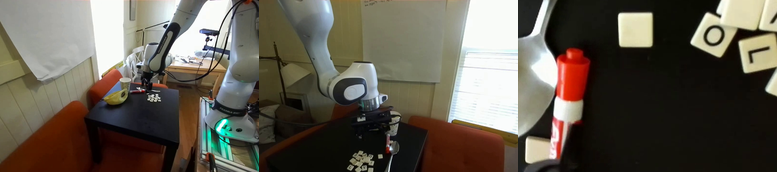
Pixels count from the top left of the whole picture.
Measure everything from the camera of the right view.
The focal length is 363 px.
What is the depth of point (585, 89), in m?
0.22
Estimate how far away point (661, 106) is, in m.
0.21
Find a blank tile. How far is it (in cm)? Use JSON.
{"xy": [537, 149], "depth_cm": 23.5}
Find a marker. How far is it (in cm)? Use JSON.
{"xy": [570, 84], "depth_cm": 20.1}
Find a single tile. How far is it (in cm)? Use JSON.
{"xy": [635, 29], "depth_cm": 19.8}
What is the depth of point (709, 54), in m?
0.20
